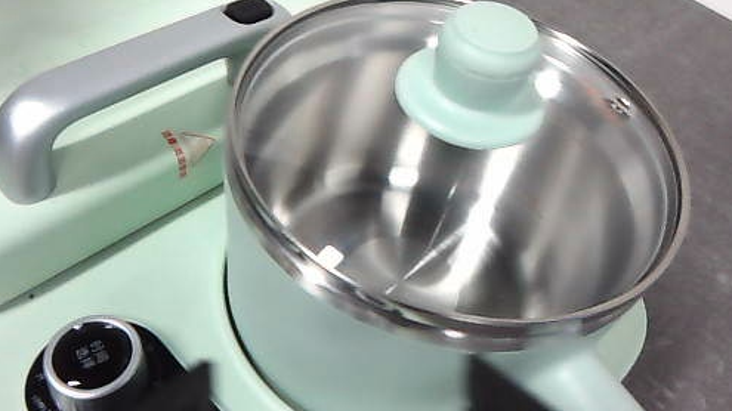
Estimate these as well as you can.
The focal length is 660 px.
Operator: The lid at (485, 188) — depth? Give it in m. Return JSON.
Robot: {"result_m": 0.261}
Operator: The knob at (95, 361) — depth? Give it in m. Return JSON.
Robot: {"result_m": 0.234}
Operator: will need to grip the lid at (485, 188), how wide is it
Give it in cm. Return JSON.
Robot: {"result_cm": 10.1}
